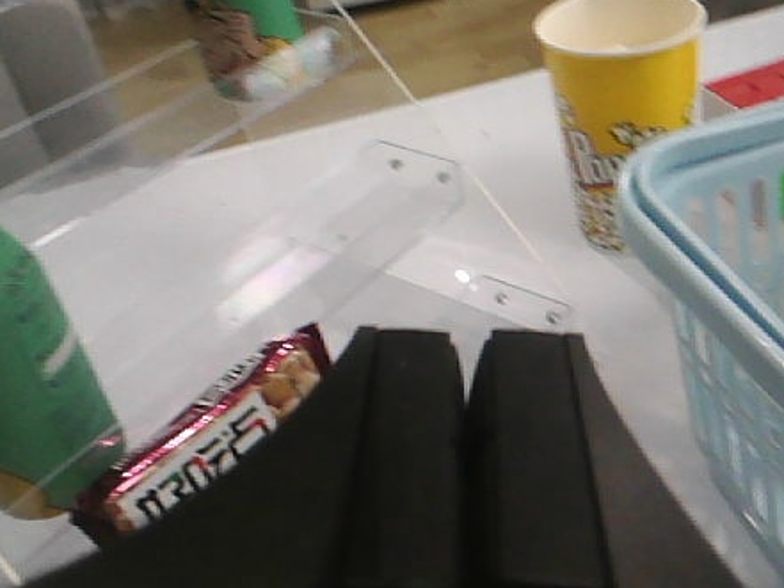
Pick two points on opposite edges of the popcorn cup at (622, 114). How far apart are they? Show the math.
Real size: about 9.7 cm
Opposite edges: (563, 129), (696, 97)
Size in the image = sqrt((696 - 563)^2 + (129 - 97)^2) = 137 px
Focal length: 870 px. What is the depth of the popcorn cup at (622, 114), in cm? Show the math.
Depth = focal length * real size / size in the image = 870 * 9.7 / 137 = 61.6 cm
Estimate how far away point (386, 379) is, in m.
0.102
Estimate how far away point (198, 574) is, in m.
0.066
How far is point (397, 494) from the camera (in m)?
0.082
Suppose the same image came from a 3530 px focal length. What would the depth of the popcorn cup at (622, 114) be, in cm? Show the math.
Depth = focal length * real size / size in the image = 3530 * 9.7 / 137 = 249.9 cm
